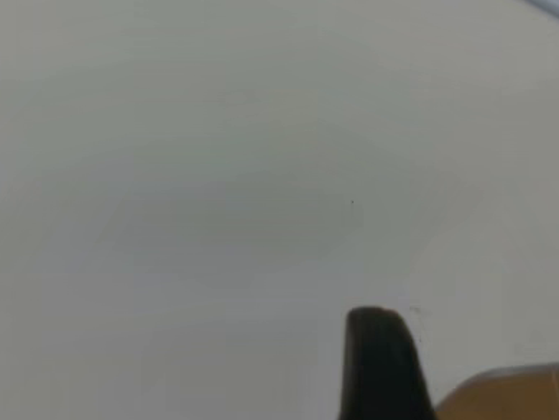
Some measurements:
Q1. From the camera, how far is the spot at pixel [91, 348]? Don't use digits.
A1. forty-four centimetres

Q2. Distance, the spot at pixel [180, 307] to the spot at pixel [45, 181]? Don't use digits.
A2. ten centimetres

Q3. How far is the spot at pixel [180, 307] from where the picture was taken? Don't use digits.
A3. forty-five centimetres

